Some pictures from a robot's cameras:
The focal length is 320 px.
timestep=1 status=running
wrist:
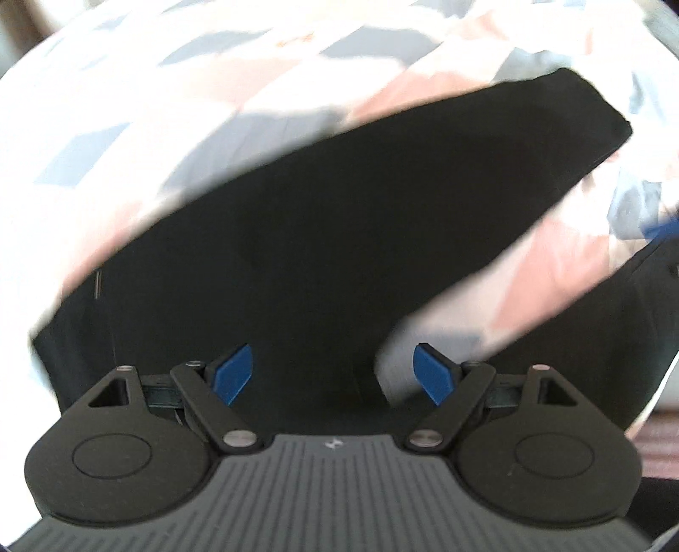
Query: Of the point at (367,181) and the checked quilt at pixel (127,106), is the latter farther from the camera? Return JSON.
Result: {"value": true}
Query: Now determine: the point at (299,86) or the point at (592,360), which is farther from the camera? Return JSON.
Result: {"value": "point at (299,86)"}
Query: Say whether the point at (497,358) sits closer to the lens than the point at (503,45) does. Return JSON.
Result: {"value": true}
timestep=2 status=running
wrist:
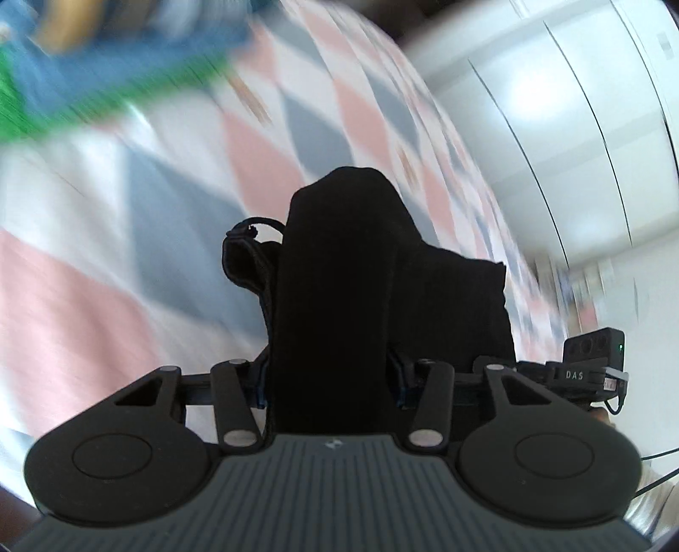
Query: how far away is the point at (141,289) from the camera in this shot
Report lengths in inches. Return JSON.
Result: {"value_in": 8.0}
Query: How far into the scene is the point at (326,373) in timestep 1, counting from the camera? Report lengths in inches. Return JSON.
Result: {"value_in": 8.2}
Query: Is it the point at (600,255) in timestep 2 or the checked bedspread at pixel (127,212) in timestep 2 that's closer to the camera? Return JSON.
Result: {"value": "checked bedspread at pixel (127,212) in timestep 2"}
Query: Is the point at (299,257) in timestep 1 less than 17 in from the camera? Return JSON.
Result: {"value": true}
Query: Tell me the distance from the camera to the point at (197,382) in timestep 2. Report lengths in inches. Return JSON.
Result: {"value_in": 3.5}
